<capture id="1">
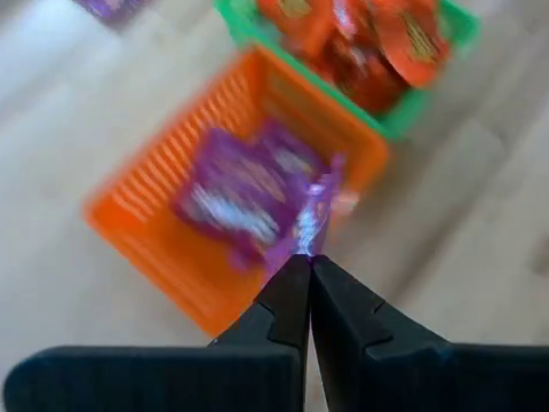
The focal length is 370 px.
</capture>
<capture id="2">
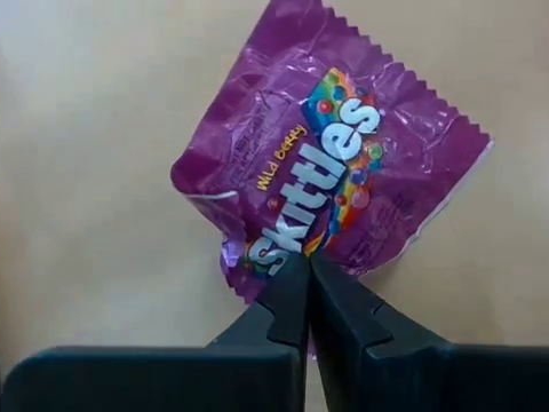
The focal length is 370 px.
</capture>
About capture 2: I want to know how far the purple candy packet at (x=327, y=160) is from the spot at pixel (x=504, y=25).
That's roughly 6.0 centimeters.

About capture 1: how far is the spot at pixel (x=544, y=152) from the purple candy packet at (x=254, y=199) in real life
About 24.1 centimeters.

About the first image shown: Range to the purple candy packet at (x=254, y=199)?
The purple candy packet at (x=254, y=199) sits about 24.3 centimeters away.

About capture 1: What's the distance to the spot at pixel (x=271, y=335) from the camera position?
Maybe 6.1 centimeters.

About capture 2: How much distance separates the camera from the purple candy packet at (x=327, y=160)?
I'd say 9.5 centimeters.

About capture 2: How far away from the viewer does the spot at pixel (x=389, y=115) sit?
9.4 centimeters from the camera.

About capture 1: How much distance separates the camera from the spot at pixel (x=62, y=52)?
It's about 29.5 centimeters away.

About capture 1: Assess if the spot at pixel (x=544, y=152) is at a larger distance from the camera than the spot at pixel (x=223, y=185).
yes

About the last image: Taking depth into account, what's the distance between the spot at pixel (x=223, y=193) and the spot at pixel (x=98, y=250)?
Somewhere around 6.1 centimeters.

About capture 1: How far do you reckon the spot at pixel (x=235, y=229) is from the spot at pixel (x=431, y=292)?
That's roughly 14.8 centimeters.

